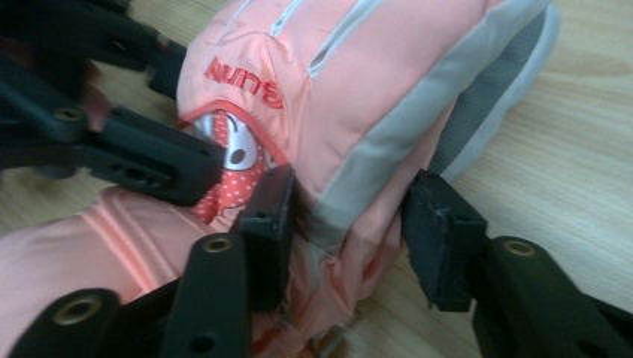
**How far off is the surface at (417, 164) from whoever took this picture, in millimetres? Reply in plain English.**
From the lens, the surface at (417, 164) is about 90 millimetres away.

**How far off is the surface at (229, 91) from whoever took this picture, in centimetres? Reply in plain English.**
The surface at (229, 91) lies at roughly 11.7 centimetres from the camera.

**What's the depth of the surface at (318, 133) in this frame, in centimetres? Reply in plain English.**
The surface at (318, 133) is at a depth of 8.3 centimetres.

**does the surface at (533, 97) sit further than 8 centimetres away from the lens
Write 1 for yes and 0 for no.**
1

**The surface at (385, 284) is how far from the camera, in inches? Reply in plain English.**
The surface at (385, 284) has a depth from the camera of 5.0 inches.

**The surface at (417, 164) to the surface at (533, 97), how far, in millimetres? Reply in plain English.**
The direct distance between the surface at (417, 164) and the surface at (533, 97) works out to 87 millimetres.

